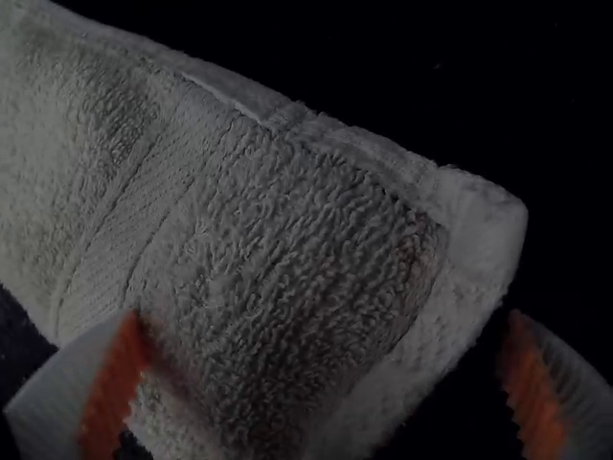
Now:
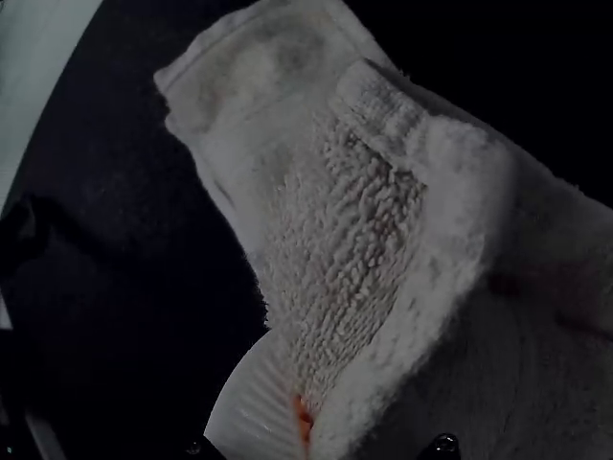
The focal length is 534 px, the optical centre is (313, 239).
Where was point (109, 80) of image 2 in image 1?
out of view
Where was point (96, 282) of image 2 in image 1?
out of view
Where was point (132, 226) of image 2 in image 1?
out of view
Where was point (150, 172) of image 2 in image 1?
out of view
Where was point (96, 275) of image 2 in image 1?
out of view
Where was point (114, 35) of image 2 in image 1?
out of view
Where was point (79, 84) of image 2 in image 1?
out of view
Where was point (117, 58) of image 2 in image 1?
out of view
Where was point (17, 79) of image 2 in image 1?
out of view
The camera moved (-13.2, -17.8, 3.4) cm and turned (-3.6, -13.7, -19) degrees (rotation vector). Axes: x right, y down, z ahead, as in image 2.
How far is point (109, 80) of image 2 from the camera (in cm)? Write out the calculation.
Match in image 1: out of view, so can't triangulate
Depth ≈ 36.7 cm
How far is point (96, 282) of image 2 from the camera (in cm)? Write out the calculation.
Match in image 1: out of view, so can't triangulate
Depth ≈ 33.5 cm
